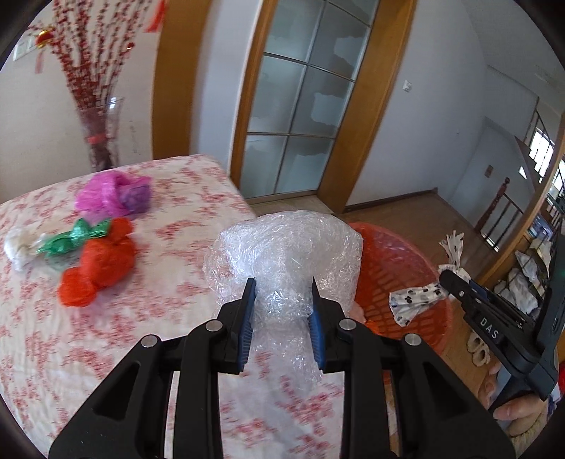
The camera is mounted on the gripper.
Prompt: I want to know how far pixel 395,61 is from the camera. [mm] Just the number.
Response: 966

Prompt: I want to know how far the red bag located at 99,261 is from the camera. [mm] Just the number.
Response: 160

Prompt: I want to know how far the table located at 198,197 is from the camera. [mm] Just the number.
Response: 343

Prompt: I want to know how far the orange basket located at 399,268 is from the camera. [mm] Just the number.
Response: 411

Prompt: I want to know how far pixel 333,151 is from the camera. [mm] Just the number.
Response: 1666

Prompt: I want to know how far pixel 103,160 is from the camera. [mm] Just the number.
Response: 392

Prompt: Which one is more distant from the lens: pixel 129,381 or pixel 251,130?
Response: pixel 251,130

